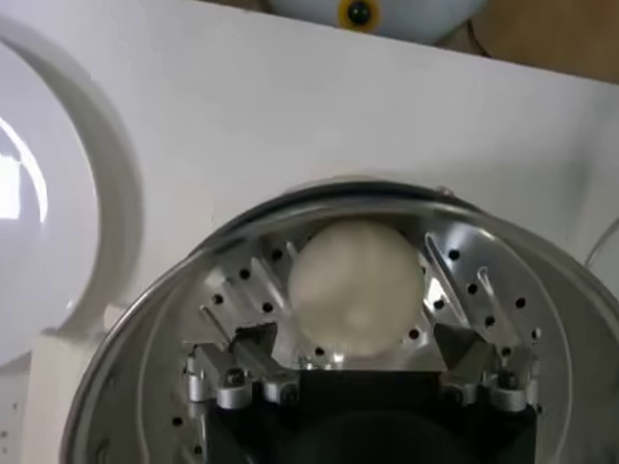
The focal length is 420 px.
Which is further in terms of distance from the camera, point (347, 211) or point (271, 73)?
point (271, 73)

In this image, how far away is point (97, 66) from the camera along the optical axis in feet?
1.231

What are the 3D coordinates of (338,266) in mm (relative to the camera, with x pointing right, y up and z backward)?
(15, -18, -212)

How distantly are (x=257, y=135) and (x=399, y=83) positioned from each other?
13.8 centimetres

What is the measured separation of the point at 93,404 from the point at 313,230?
139 mm

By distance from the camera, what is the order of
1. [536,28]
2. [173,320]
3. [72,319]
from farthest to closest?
[536,28], [72,319], [173,320]

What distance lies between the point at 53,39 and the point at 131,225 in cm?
16.9

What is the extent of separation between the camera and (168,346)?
0.258 meters

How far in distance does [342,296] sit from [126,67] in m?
0.299

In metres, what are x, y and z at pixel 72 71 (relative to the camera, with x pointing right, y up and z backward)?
(-0.205, 0.139, -0.376)

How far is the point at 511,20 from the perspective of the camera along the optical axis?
1044 millimetres

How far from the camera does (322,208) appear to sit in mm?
177

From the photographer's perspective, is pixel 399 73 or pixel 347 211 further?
pixel 399 73

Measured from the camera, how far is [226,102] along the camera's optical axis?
38.1 cm

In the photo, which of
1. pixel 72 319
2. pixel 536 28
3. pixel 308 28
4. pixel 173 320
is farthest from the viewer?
pixel 536 28

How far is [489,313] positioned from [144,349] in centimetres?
20.9

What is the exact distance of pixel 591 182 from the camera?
1.286 ft

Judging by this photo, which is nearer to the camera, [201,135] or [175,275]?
[175,275]

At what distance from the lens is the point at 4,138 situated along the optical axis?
1.244ft

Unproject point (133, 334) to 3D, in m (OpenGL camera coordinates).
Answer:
(-0.088, -0.052, -0.215)

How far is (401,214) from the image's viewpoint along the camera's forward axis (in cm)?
23.5

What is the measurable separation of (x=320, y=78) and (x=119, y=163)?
0.198 meters

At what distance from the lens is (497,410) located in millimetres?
143
